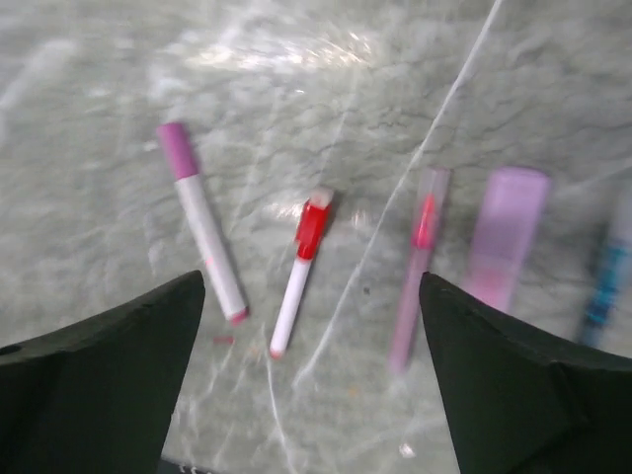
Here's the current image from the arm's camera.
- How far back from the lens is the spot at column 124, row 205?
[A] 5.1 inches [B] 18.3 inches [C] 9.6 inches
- C
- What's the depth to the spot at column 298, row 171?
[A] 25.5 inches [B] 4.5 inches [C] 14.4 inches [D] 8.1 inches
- D
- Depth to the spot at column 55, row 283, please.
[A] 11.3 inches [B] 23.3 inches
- A
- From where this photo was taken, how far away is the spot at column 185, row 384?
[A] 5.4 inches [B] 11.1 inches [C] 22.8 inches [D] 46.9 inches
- B
